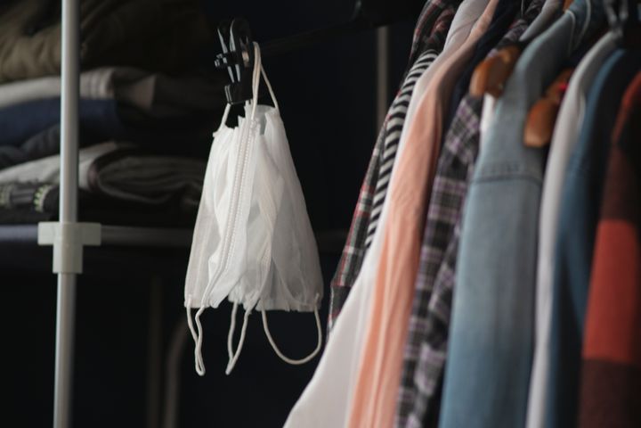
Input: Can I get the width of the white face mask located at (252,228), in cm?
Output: 10.4 cm
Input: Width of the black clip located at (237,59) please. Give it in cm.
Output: 3.6 cm
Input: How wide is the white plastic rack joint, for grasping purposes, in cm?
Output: 5.9 cm
